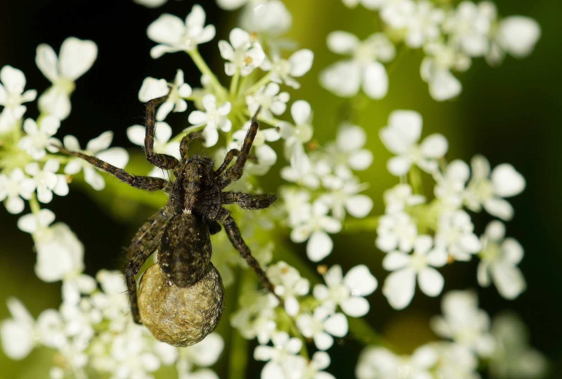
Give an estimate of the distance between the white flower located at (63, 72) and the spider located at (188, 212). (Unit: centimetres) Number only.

1.0

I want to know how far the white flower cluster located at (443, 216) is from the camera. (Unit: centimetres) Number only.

3.9

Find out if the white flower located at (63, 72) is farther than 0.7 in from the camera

yep

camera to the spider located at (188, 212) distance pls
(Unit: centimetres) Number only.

3.7

